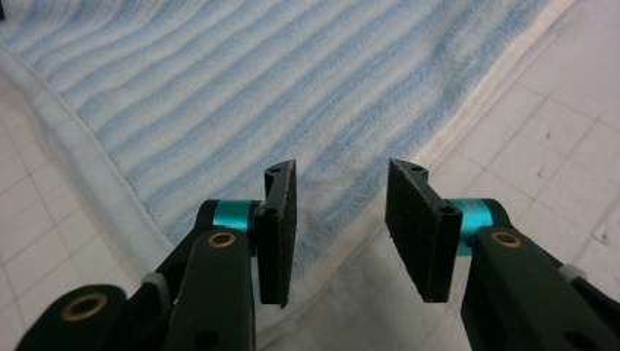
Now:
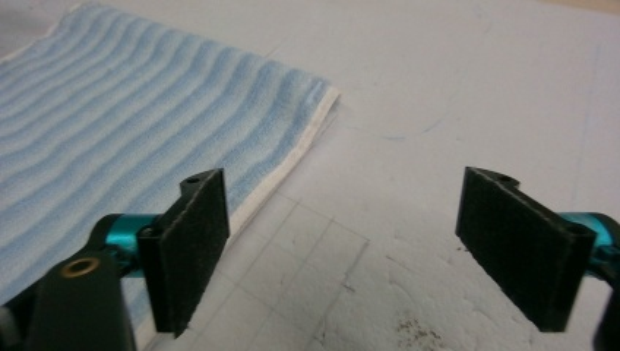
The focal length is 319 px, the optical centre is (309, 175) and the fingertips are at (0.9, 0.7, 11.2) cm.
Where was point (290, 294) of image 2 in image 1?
[553, 188]
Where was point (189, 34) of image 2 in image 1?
out of view
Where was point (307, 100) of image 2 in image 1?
out of view
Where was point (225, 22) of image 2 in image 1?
out of view
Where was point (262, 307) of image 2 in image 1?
[520, 195]
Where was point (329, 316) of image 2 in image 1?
[611, 218]
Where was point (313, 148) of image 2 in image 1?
[557, 42]
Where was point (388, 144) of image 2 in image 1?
out of view
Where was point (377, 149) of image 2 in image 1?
out of view
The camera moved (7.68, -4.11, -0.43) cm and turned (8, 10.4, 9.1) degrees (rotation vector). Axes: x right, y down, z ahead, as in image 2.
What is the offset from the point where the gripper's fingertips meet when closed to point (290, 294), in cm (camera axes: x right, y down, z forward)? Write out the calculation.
Same point in image 1: (553, 188)
Lens distortion: small
Without the rotation = (553, 188) rotated by (-8, -10.4, -9.1) degrees = (475, 198)
Disparity in x = 475 − 290 = 185 px
Pixels from centre = 475 − 309 = 166 px
Depth = (focal length × move right − pixels from centre × move ahead) ÷ disparity = (319 × 7.68 − 166 × (-0.43)) ÷ 185 = (2449.92 − (-71.38)) ÷ 185 = 2521.3 ÷ 185 = 13.6 cm
Right of the camera = (x − centre x) × depth ÷ focal length = (290 − 309) × 13.6 ÷ 319 = -0.8 cm
Down from the camera = (y − centre y) × depth ÷ focal length = (294 − 175) × 13.6 ÷ 319 = 5.1 cm
From the fingertips = (right, down, depth) − fingertips = (-0.8, 5.1, 13.6) − (0.9, 0.7, 11.2) = (-1.7, 4.4, 2.4) cm
Is that point where the fingertips would close? no
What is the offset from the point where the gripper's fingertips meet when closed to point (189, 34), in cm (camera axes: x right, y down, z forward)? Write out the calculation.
Same point in image 1: out of view, so can't triangulate
Depth by eye ≈ 24.1 cm
Right of the camera = (x − centre x) × depth ÷ focal length = (189 − 309) × 24.1 ÷ 319 = -9.1 cm
Down from the camera = (y − centre y) × depth ÷ focal length = (34 − 175) × 24.1 ÷ 319 = -10.7 cm
From the fingertips = (right, down, depth) − fingertips = (-9.1, -10.7, 24.1) − (0.9, 0.7, 11.2) = (-10.0, -11.4, 12.9) cm
Is that point where the fingertips would close? no
